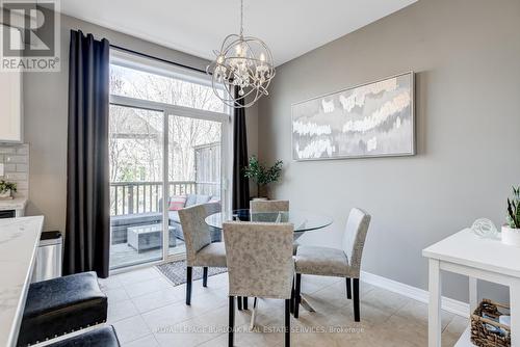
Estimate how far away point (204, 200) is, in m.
3.955
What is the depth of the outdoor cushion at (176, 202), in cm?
369.6
